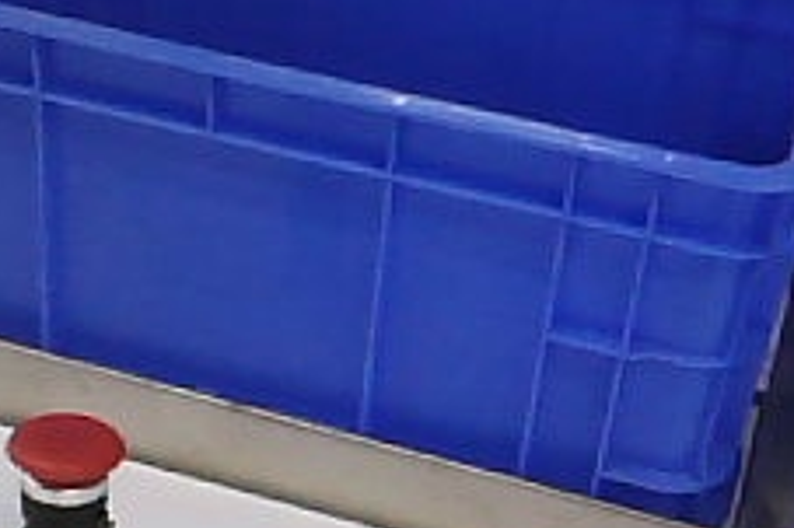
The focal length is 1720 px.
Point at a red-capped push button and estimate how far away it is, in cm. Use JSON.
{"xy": [64, 449], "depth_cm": 55.9}
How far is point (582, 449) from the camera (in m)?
0.646
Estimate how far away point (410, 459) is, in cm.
66.2
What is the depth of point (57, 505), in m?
0.559
